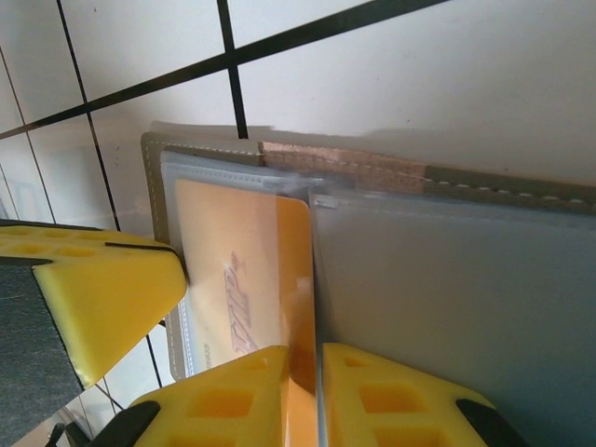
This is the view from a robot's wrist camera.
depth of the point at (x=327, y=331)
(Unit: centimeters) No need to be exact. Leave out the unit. 9
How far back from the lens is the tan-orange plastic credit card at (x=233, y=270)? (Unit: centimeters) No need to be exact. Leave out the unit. 11
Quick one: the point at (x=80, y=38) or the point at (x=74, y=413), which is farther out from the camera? point at (x=74, y=413)
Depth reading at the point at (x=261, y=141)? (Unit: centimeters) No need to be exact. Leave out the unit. 10
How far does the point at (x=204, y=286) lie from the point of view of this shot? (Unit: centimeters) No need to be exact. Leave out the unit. 12
